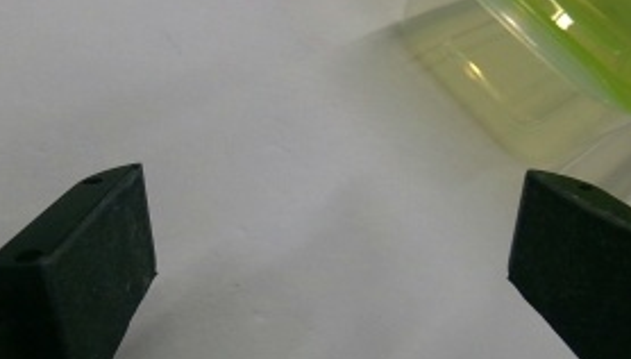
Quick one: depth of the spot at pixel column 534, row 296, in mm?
99
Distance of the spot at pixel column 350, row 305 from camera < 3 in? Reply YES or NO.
NO
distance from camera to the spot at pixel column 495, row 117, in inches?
8
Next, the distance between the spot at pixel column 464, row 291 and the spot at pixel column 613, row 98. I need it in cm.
7
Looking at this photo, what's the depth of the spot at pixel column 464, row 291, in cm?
15
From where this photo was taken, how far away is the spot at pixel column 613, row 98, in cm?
14
